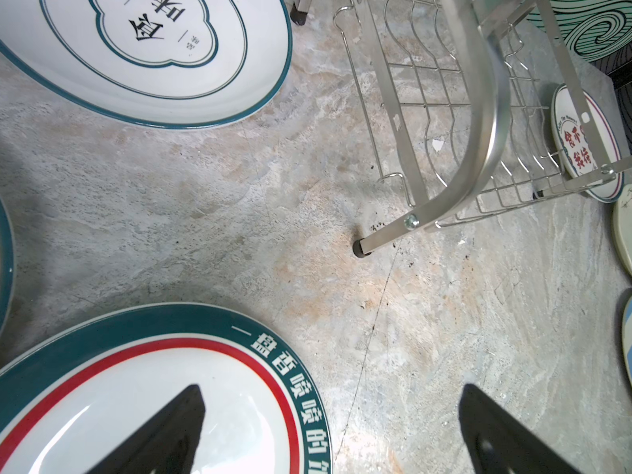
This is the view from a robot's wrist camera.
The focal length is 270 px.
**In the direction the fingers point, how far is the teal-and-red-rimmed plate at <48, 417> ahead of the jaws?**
around 1.2 in

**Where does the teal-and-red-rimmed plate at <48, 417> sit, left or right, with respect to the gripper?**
left

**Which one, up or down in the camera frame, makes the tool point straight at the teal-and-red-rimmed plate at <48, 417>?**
down

